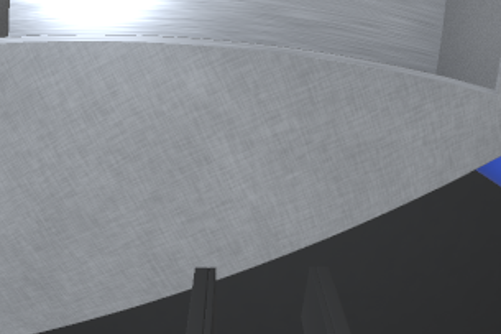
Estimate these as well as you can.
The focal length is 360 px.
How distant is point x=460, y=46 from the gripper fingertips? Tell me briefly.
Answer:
Distance is 18.7 centimetres.
